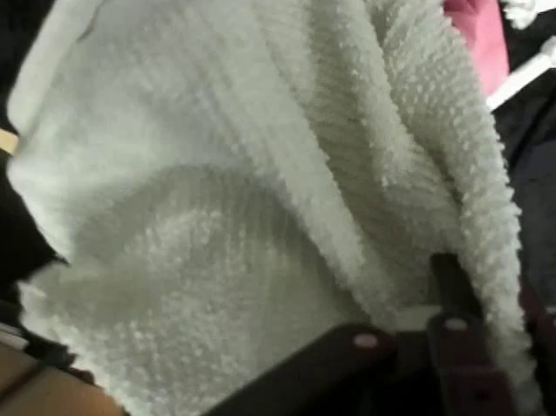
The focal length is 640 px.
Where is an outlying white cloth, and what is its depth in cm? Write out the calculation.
Position in the image: (257, 160)
Opposite edges: (12, 179), (494, 130)
Size in pixels = √((494 − 12)² + (179 − 130)²) = 484 px
Physical size ≈ 12.4 cm
Depth = focal length × physical size / size in pixels = 640 × 12.4 / 484 = 16.4 cm
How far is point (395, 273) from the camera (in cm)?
16.2
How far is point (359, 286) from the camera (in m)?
0.157
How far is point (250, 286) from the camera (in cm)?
16.1
